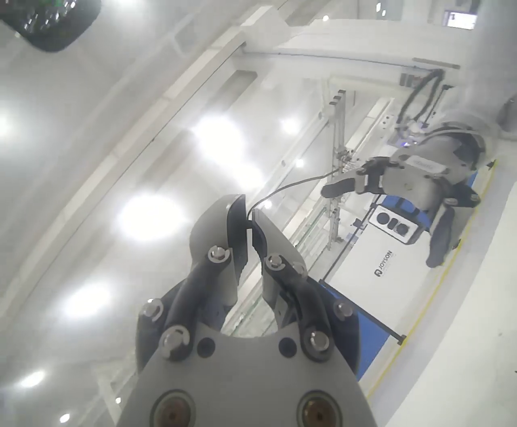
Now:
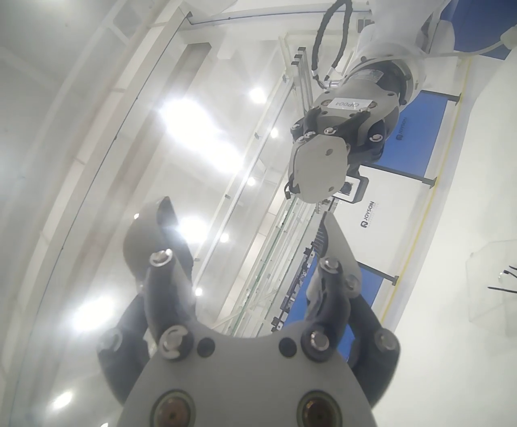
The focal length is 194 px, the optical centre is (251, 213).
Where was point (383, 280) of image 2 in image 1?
[389, 336]
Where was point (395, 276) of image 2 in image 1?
[402, 335]
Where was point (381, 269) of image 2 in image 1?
[388, 324]
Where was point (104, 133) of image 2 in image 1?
[143, 133]
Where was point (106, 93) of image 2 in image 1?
[153, 98]
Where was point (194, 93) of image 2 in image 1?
[233, 114]
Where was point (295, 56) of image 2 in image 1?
[334, 97]
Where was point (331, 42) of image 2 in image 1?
[371, 90]
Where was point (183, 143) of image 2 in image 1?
[212, 156]
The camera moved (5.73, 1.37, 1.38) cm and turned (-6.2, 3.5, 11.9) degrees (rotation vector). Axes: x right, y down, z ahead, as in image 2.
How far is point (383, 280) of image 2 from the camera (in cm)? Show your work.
Match in image 1: (389, 336)
Lens distortion: too large to triangulate
Depth: about 255.9 cm
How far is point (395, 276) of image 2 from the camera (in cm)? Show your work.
Match in image 1: (402, 335)
Lens distortion: too large to triangulate
Depth: about 248.0 cm
